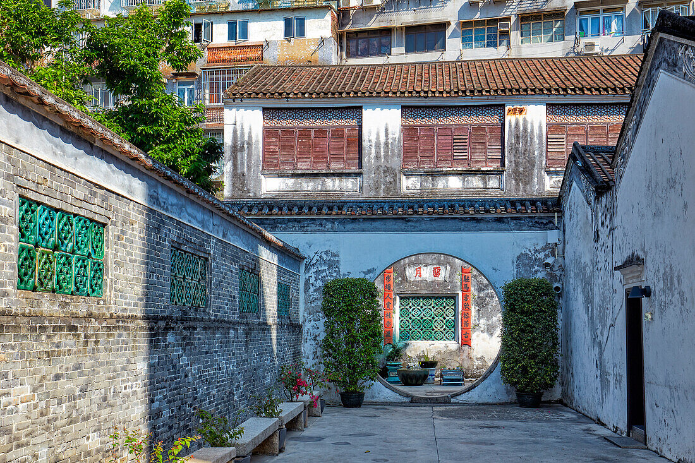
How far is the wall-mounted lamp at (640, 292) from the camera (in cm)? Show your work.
Edges: (628, 293), (650, 293)
Physical size ~ 26.5 cm
Size in pixels = 650 - 628 = 22 px
Focal length ~ 710 px
Depth = focal length * physical size / size in pixels = 710 * 26.5 / 22 = 855.2 cm
